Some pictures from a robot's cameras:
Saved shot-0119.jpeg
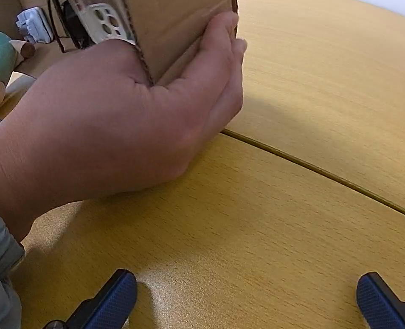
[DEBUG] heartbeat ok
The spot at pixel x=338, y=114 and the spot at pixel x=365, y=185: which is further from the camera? The spot at pixel x=338, y=114.
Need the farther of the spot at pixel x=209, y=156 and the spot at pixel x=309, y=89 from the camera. The spot at pixel x=309, y=89.
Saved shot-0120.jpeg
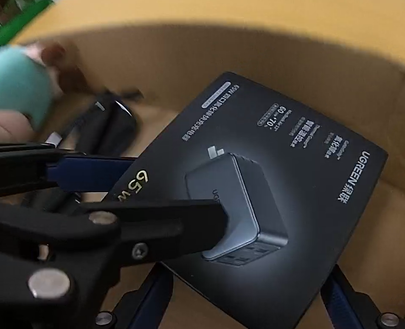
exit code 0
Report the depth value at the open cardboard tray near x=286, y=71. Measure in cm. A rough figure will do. Approximately 14 centimeters.
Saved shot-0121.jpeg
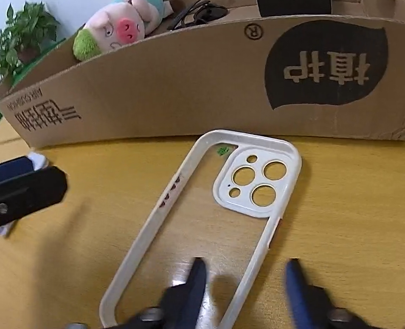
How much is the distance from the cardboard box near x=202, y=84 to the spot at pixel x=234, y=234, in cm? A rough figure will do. Approximately 9 centimeters.
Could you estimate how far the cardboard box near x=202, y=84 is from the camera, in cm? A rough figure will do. Approximately 16 centimeters.
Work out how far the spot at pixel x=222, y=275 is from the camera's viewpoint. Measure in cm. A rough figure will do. Approximately 13 centimeters.
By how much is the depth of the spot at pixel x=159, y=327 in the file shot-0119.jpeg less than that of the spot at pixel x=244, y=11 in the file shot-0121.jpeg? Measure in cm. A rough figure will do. 28 centimeters.
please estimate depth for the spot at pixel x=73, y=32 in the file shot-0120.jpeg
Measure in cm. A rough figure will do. Approximately 20 centimeters.
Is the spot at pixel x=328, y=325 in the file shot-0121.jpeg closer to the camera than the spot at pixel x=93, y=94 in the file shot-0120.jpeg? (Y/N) Y.
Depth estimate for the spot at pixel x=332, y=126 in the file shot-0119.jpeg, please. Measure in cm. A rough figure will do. Approximately 17 centimeters.
